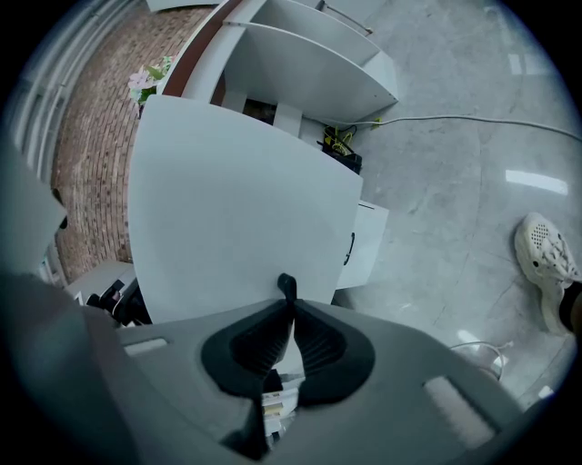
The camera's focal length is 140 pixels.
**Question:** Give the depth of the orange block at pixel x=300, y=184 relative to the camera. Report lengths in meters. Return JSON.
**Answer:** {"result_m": null}

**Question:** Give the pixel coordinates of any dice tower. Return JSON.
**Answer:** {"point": null}

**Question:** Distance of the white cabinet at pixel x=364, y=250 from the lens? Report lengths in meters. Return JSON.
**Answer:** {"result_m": 0.47}

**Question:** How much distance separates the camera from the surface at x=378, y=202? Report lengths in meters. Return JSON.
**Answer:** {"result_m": 0.52}

